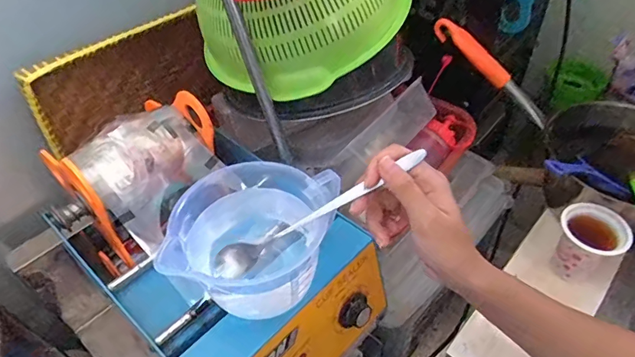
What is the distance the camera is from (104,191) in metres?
0.45

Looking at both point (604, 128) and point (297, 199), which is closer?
point (297, 199)

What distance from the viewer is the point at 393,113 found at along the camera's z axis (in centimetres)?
58.2

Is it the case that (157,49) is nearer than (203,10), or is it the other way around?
(203,10)

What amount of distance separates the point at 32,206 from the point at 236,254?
1.628 feet

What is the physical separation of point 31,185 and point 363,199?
1.890 feet

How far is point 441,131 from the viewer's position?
585 millimetres

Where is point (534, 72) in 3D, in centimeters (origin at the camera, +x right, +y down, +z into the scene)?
(37.2, -18.2, 75.8)

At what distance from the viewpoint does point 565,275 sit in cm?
53.6

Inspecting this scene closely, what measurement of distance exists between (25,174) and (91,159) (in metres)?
0.30

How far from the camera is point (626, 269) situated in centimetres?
52.1

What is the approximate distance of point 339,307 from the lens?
0.42 m

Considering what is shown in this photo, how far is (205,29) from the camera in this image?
0.48 metres

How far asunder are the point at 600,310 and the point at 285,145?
41.9cm

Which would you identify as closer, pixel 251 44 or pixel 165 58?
pixel 251 44

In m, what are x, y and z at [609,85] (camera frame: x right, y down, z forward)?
(0.497, -0.157, 0.750)

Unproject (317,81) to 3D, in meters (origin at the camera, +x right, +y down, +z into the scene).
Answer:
(0.000, -0.098, 0.453)

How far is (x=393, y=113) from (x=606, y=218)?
0.906ft

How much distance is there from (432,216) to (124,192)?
30.8cm

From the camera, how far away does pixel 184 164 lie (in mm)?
485

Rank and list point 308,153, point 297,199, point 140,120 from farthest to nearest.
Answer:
point 308,153
point 140,120
point 297,199

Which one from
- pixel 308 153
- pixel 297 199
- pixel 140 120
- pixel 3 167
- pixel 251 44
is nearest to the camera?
pixel 297 199

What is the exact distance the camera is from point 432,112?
1.862 ft
